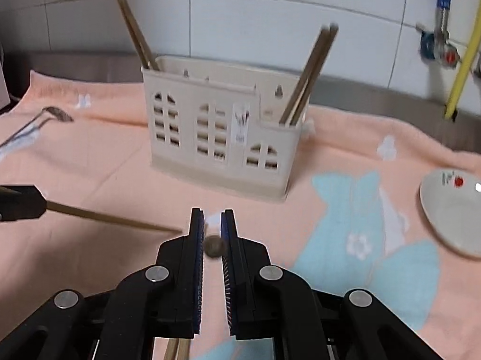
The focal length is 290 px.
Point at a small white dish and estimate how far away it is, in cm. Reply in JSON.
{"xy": [455, 204], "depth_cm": 31.5}
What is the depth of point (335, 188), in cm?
37.5
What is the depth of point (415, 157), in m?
0.385
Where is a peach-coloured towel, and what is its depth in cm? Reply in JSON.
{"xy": [349, 225], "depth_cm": 31.7}
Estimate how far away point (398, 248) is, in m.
0.280
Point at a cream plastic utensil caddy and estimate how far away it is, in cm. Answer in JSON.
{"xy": [215, 131], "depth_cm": 32.9}
